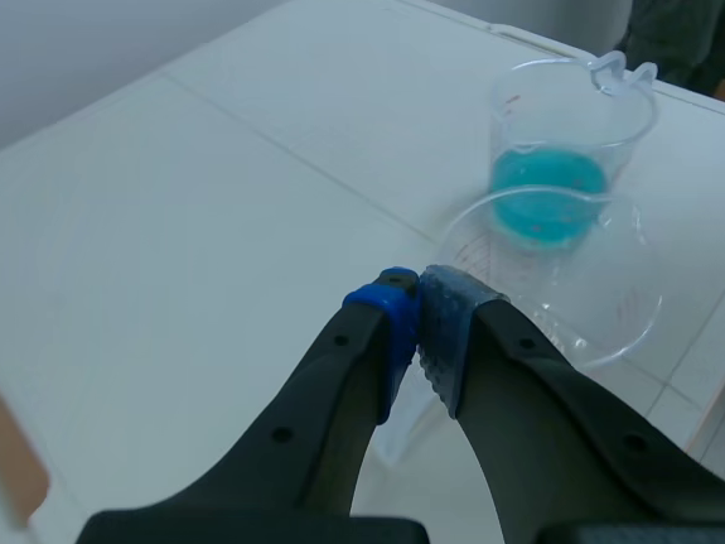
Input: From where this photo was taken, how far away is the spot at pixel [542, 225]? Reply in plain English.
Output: The range from the camera to the spot at pixel [542, 225] is 32.0 centimeters.
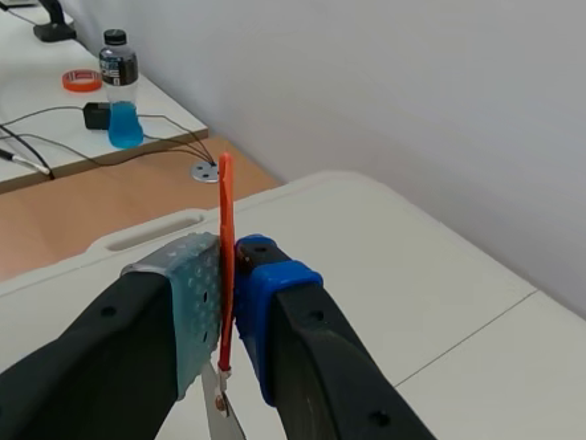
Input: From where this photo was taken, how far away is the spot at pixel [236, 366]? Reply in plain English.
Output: The range from the camera to the spot at pixel [236, 366] is 40.8 centimeters.
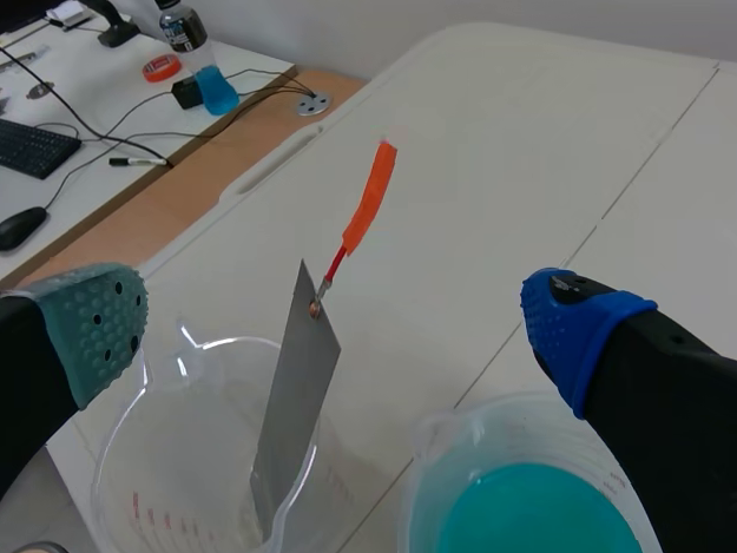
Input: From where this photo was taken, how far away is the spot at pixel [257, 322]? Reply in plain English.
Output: The range from the camera to the spot at pixel [257, 322] is 32.0 centimeters.
